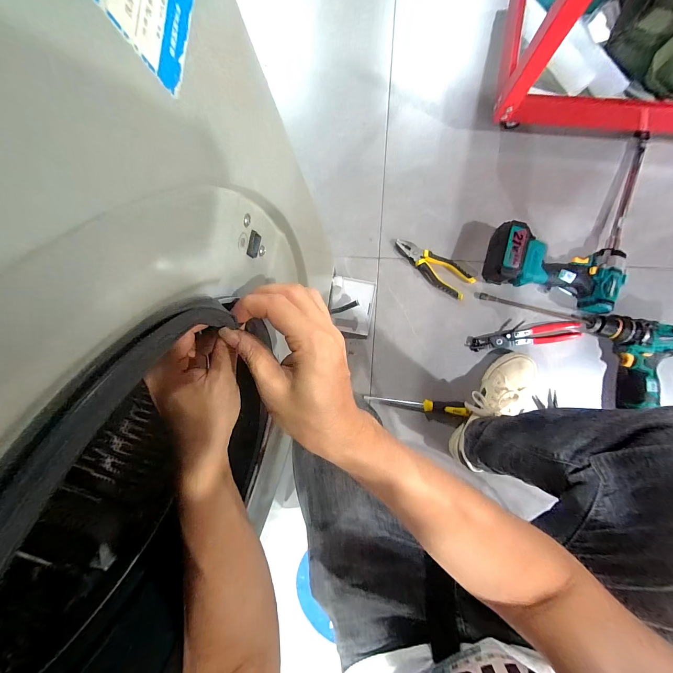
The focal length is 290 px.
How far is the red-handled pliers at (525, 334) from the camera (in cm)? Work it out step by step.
Edges: (465, 343), (583, 327)
True span parallel to the image plane ≈ 25.5 cm
Apparent span = √((583 - 465)² + (343 - 327)²) = 119 px
Depth = focal length × true span / apparent span = 290 × 25.5 / 119 = 62.1 cm
